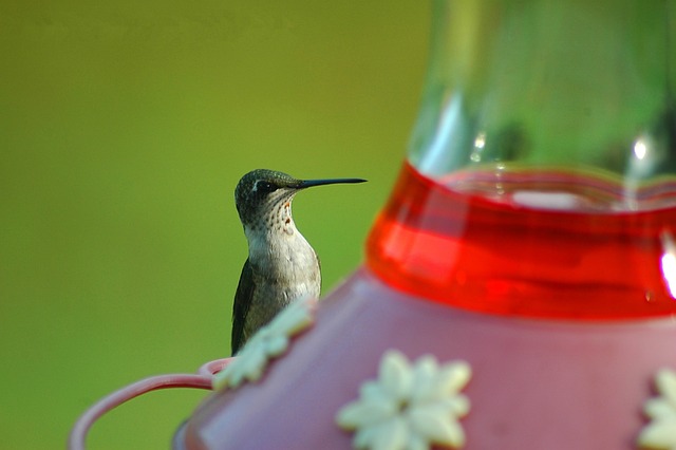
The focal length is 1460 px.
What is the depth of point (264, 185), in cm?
35.8
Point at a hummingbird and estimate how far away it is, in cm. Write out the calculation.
Location: (273, 251)
Endpoints: (235, 353), (283, 173)
Size in pixels = sqrt((283 - 235)^2 + (353 - 173)^2) = 186 px
True size ≈ 4.6 cm
Distance = focal length * true size / size in pixels = 1460 * 4.6 / 186 = 36.1 cm
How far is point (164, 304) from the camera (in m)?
0.444
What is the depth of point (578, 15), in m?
0.182
